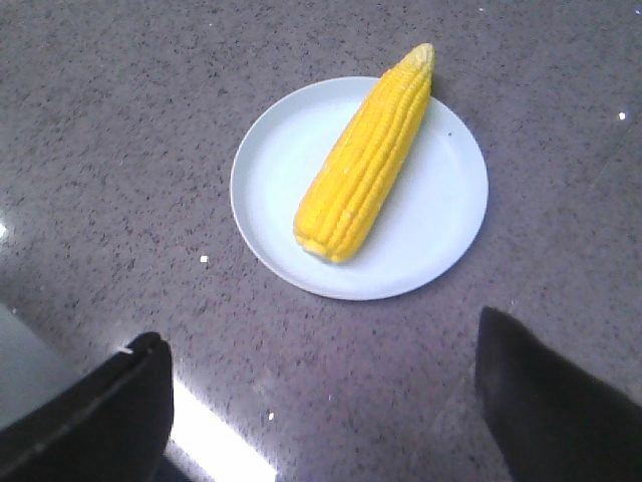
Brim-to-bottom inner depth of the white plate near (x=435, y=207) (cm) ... 1.8
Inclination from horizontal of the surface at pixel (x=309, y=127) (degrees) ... 11
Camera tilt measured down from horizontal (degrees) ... 68
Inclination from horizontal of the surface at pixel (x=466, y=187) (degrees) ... 39
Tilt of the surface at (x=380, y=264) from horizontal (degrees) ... 12
